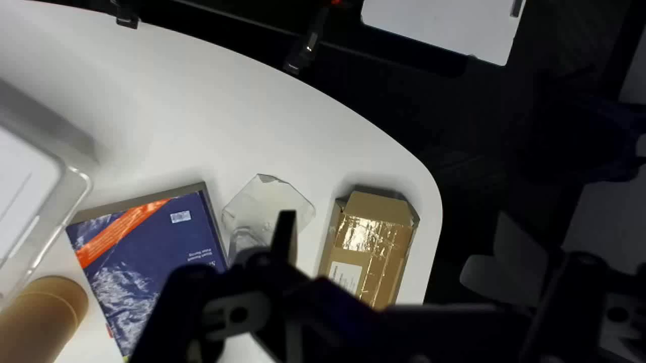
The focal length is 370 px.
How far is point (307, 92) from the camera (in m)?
0.567
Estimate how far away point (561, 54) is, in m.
1.682
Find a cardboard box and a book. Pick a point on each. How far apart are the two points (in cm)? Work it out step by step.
Cardboard box: pixel (373, 222), depth ≈ 59.4 cm
Book: pixel (142, 236), depth ≈ 53.0 cm
Gap across the image ≈ 33.9 cm
Depth gap = 59.4 - 53.0 = 6.4 cm
Straight-line distance = sqrt(gap across the image^2 + depth gap^2) = sqrt(33.9^2 + 6.4^2) = 34.5 cm
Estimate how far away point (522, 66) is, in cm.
164.8
